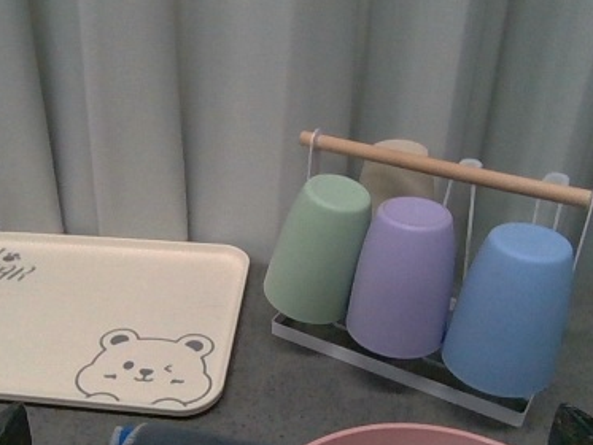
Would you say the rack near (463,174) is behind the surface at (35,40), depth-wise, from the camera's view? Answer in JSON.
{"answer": false}
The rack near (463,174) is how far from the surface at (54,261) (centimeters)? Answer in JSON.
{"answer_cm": 44.3}
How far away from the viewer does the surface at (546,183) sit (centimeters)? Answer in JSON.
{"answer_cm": 49.0}
